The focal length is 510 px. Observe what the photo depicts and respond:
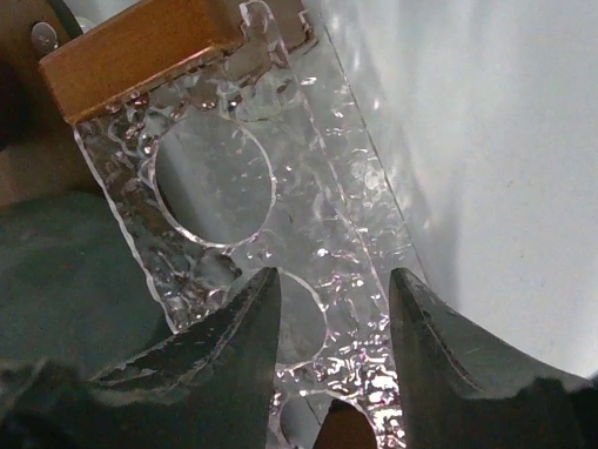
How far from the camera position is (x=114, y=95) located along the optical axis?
14.1 cm

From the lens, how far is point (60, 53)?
141 millimetres

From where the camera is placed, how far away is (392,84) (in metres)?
0.189

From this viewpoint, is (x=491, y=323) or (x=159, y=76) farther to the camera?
(x=491, y=323)

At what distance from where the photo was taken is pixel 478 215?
19.4 cm

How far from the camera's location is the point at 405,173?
7.81 inches

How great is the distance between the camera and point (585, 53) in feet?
0.537

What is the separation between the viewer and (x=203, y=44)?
0.129m

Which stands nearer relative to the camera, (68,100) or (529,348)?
(68,100)

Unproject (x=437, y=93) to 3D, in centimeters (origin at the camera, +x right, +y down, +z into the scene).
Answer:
(5.2, -4.9, 18.4)

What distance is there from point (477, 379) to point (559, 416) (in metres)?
0.028

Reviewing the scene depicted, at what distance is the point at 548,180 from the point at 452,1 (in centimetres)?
7.3

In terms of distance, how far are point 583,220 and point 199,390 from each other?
0.172 m

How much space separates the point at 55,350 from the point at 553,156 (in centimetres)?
17.7

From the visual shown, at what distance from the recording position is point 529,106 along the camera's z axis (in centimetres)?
17.5

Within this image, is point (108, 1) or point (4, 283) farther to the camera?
point (108, 1)

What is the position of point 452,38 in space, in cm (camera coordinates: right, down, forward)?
(5.5, -6.7, 17.6)
